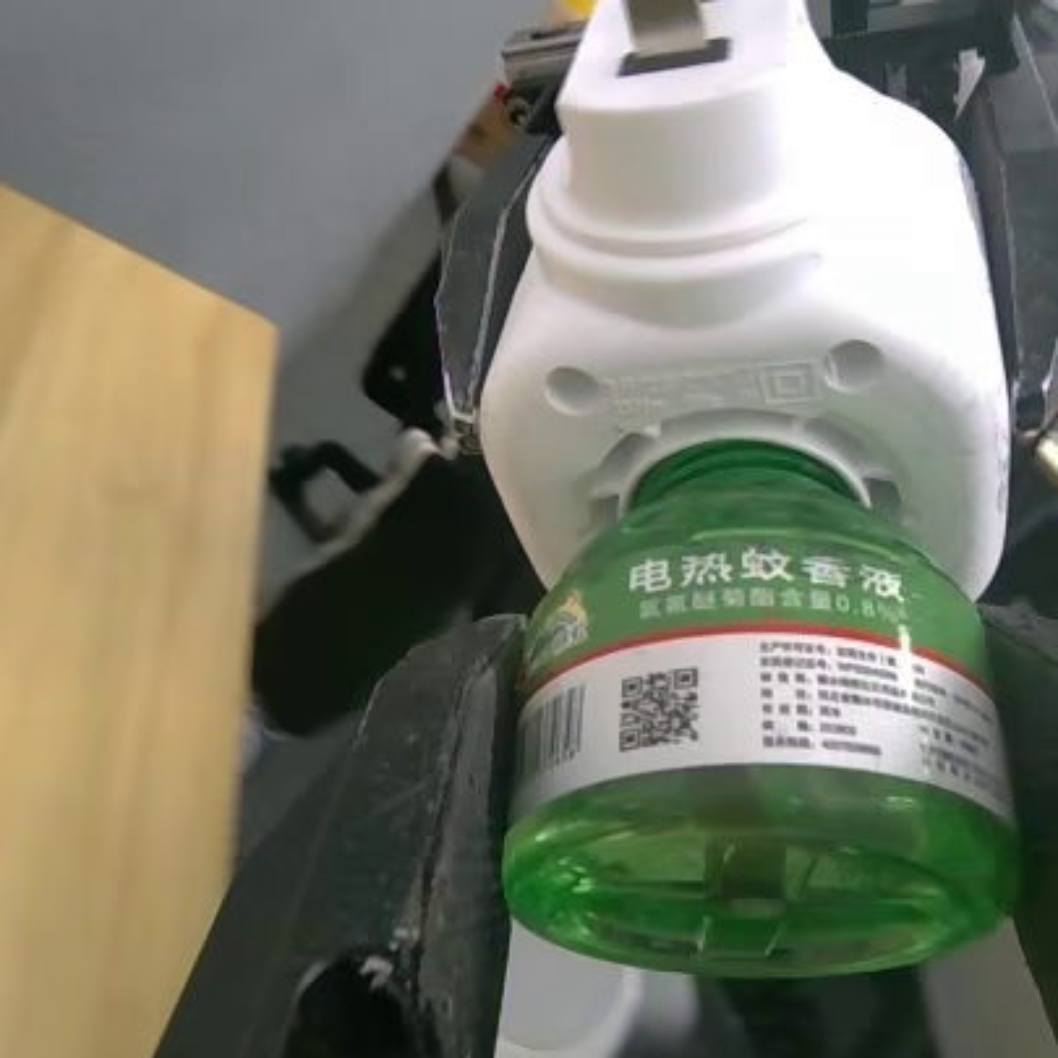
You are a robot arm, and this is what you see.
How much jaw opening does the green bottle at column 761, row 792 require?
37 millimeters

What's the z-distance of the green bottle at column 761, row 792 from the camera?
69 millimeters

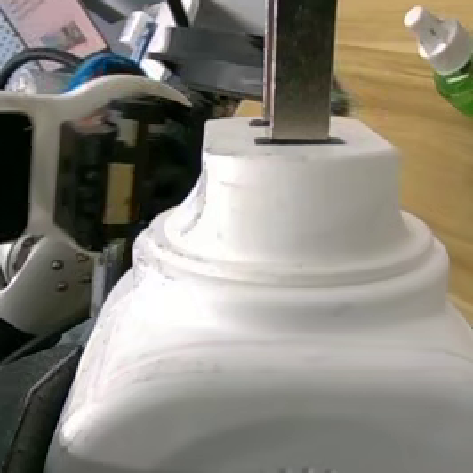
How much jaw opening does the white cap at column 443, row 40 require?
27 millimeters

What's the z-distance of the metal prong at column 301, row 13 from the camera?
75 millimeters

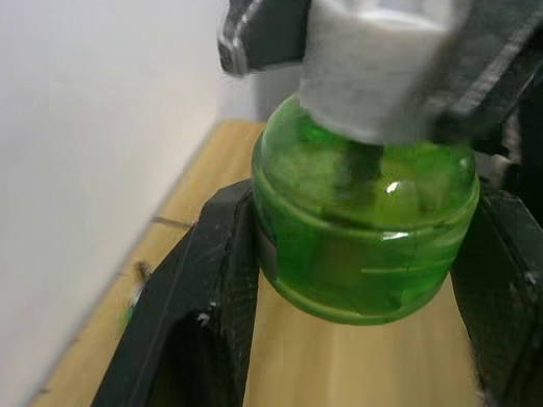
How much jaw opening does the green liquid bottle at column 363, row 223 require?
36 millimeters

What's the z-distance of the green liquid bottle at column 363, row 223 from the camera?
61 millimeters

